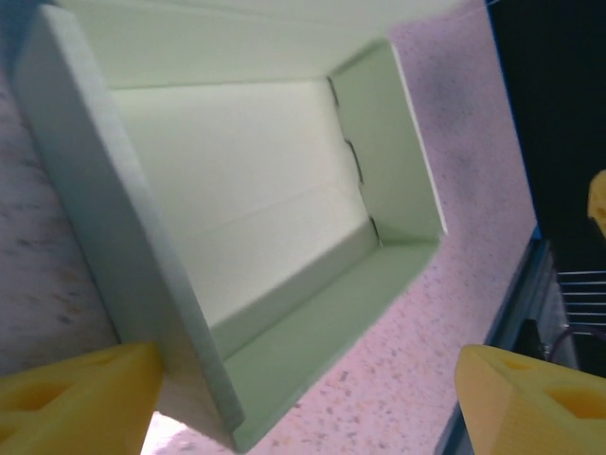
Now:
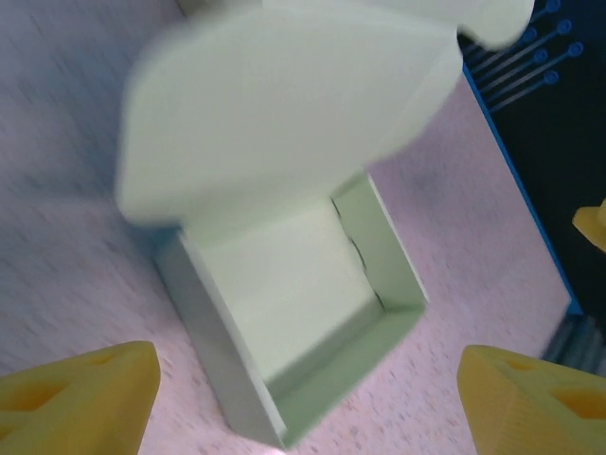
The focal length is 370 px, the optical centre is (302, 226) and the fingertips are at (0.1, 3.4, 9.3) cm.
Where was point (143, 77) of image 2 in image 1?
out of view
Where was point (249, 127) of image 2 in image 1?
out of view
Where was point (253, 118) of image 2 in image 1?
out of view
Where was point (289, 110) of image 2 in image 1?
out of view
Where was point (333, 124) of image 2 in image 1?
out of view
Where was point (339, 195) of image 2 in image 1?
[341, 71]
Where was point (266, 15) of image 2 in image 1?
out of view
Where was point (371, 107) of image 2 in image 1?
out of view
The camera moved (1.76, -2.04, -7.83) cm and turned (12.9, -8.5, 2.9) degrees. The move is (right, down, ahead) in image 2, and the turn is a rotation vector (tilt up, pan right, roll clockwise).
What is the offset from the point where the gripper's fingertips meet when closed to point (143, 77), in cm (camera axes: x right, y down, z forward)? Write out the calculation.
In image 1: out of view, so can't triangulate
Depth by eye ≈ 9.5 cm
Right of the camera = (x - centre x) * depth / focal length = (143 - 302) * 9.5 / 370 = -4.1 cm
Down from the camera = (y - centre y) * depth / focal length = (77 - 226) * 9.5 / 370 = -3.8 cm
Offset = (right, down, depth) - fingertips = (-4.1, -3.8, 9.5) - (0.1, 3.4, 9.3) = (-4.2, -7.2, 0.2) cm
If I closed now, would that point be between the fingertips? no
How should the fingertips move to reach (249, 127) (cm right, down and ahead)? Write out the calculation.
In image 1: out of view, so can't triangulate
Depth by eye ≈ 14.0 cm
Right of the camera = (x - centre x) * depth / focal length = (249 - 302) * 14.0 / 370 = -2.0 cm
Down from the camera = (y - centre y) * depth / focal length = (127 - 226) * 14.0 / 370 = -3.7 cm
Offset = (right, down, depth) - fingertips = (-2.0, -3.7, 14.0) - (0.1, 3.4, 9.3) = (-2.1, -7.1, 4.7) cm
If I closed now, would that point be between the fingertips? no
